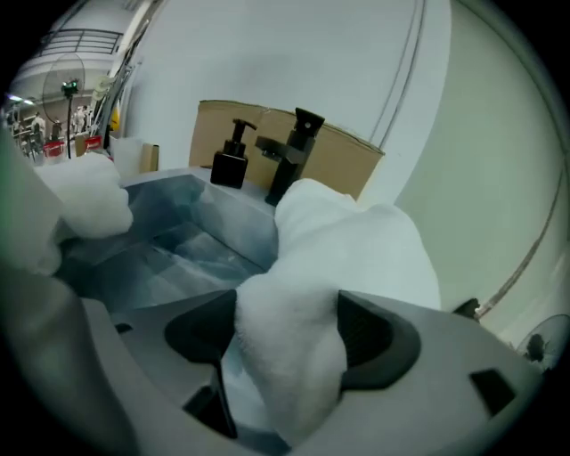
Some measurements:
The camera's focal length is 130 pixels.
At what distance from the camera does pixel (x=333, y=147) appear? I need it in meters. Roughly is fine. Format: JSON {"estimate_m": 0.27}
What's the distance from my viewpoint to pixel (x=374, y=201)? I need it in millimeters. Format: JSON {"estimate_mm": 288}
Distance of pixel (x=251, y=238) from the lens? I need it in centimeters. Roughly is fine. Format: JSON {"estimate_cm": 26}
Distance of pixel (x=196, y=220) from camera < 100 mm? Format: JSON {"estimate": false}
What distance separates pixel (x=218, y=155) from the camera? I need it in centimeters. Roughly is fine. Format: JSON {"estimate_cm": 22}
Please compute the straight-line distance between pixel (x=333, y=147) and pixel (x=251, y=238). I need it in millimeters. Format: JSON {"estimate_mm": 266}
